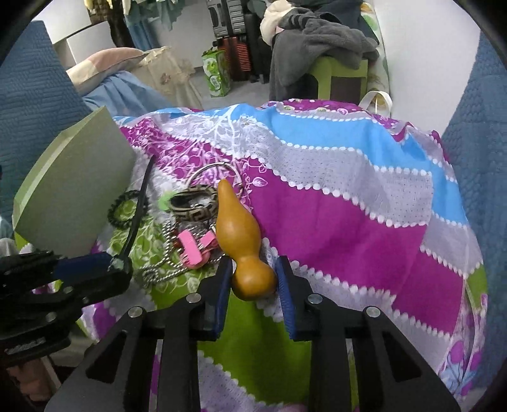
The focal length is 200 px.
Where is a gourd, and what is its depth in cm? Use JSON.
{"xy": [244, 244], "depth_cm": 11.5}
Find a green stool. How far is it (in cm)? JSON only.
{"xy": [345, 79], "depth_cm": 44.5}
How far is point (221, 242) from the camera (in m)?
0.125
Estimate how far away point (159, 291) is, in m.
0.143
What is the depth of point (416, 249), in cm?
9.6
